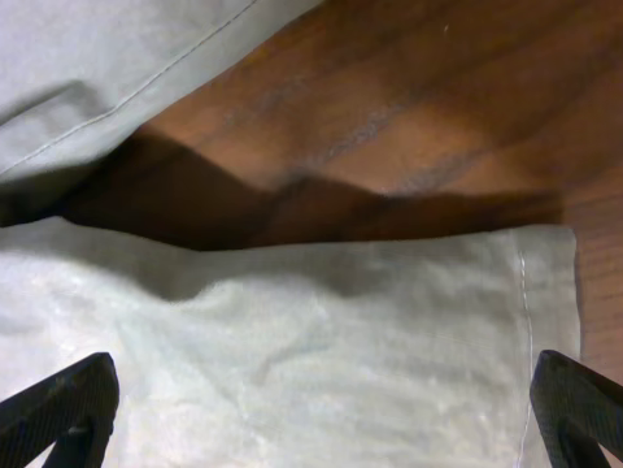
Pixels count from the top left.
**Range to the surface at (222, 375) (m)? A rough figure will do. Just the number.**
0.18

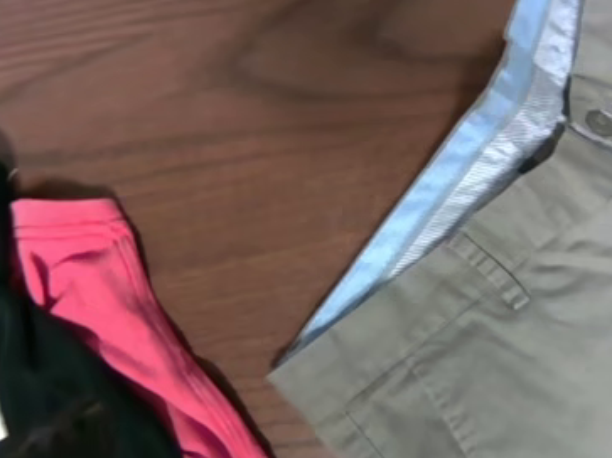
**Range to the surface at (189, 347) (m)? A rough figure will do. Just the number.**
0.33

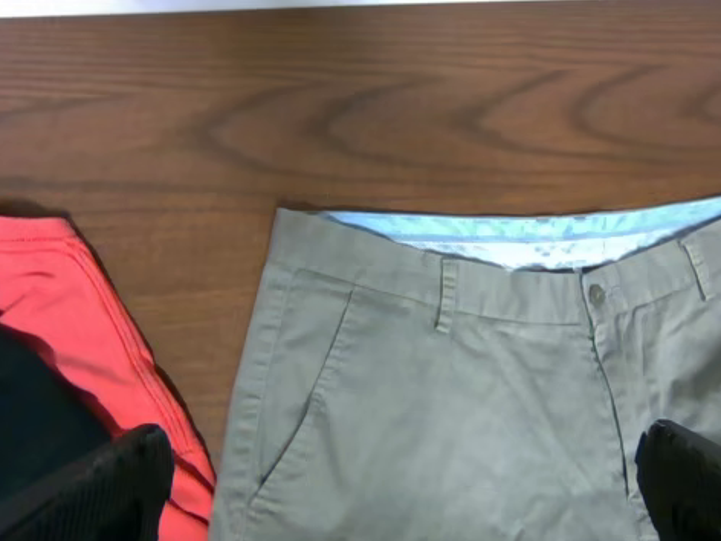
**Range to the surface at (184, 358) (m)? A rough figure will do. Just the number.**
0.34

